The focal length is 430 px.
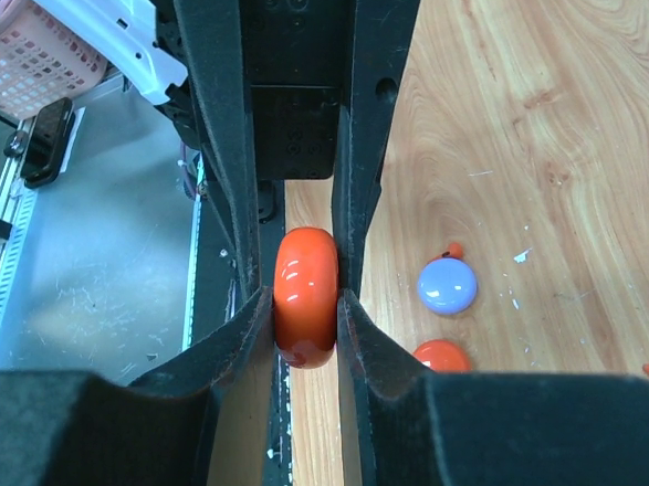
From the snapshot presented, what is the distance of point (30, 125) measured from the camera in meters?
0.81

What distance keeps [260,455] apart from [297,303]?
0.139ft

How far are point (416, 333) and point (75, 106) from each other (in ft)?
2.47

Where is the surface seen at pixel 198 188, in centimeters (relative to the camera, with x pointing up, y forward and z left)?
(7.1, 55.9, 16.4)

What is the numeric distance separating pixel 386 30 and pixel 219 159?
70 mm

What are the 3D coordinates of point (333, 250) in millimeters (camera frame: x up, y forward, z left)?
(-2, 142, -3)

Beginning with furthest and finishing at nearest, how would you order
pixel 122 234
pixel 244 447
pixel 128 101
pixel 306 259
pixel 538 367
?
pixel 128 101 > pixel 122 234 > pixel 538 367 > pixel 306 259 > pixel 244 447

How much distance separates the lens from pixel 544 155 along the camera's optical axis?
398 mm

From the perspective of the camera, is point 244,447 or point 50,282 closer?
point 244,447

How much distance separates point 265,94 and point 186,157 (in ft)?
1.52

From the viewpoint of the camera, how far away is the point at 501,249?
1.242 ft

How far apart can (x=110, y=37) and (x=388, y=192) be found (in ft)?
0.96

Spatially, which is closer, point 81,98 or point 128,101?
point 128,101

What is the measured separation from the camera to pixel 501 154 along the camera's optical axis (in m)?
0.41

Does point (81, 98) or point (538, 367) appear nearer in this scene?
point (538, 367)

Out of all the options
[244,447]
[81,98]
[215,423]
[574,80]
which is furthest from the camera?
[81,98]

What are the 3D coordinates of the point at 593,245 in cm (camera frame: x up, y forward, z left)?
(-0.2, 35.0, -22.1)

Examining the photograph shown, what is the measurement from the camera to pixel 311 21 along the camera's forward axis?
151mm

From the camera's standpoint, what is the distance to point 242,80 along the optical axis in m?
0.14

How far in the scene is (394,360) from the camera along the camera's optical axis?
0.279 feet

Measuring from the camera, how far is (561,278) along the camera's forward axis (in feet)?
1.15

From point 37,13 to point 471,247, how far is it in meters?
0.73

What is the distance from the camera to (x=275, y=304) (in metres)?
0.13
